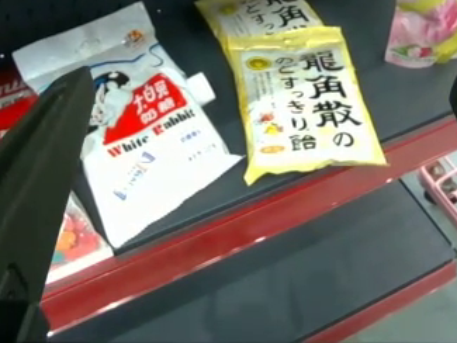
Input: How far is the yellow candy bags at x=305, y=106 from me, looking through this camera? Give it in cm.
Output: 45.2 cm
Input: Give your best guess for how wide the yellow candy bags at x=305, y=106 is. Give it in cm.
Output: 11.9 cm
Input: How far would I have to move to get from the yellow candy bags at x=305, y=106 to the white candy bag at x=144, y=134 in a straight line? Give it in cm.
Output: 15.7 cm
